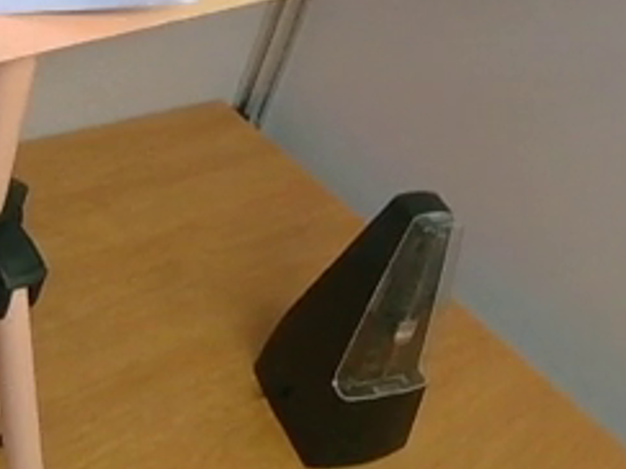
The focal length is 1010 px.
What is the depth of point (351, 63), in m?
1.013
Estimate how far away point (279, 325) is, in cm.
74.5
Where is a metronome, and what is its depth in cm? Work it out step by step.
Pixel: (364, 344)
Edges: (317, 279), (424, 379)
Apparent span = √((424 − 317)² + (379 − 279)²) = 146 px
True span ≈ 10.7 cm
Depth = focal length × true span / apparent span = 1010 × 10.7 / 146 = 74.0 cm
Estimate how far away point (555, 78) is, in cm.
87.4
